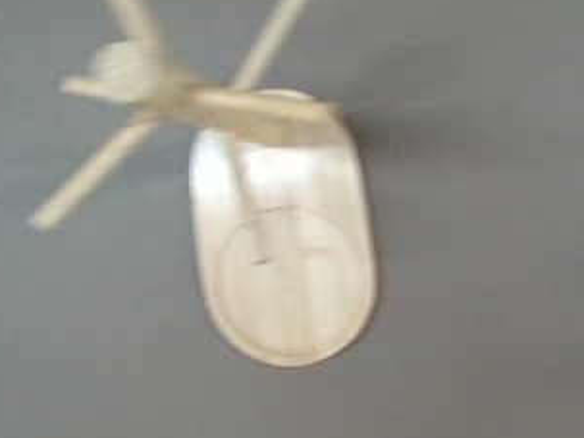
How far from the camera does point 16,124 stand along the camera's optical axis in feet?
2.125

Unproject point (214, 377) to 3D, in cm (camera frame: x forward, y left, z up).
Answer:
(62.7, 6.3, -13.2)

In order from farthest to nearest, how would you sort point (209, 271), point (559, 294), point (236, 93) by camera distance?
point (209, 271) → point (559, 294) → point (236, 93)

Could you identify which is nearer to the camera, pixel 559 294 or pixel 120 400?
pixel 559 294

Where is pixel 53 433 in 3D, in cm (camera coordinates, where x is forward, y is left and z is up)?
(65.3, 20.1, -18.2)

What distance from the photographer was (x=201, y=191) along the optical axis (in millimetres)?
616

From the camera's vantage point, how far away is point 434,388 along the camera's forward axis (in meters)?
0.596

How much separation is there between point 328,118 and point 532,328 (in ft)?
0.766

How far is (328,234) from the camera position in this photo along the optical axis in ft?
1.964

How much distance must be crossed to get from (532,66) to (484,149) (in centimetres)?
7.3

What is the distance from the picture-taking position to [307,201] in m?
0.600

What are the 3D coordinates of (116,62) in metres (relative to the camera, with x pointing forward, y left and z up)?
(0.330, 0.070, 0.063)

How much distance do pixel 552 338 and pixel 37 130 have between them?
0.447 metres

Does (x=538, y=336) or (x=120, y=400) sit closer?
(x=538, y=336)

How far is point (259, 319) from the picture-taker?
0.611m

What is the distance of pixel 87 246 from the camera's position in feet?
2.107

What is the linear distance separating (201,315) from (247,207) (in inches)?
3.90

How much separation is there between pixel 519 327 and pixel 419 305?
0.084m

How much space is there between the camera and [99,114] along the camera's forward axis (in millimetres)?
636

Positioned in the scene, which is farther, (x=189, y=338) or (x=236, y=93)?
(x=189, y=338)

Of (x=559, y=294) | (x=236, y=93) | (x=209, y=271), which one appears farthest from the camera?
(x=209, y=271)

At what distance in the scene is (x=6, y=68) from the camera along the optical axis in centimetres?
64.7
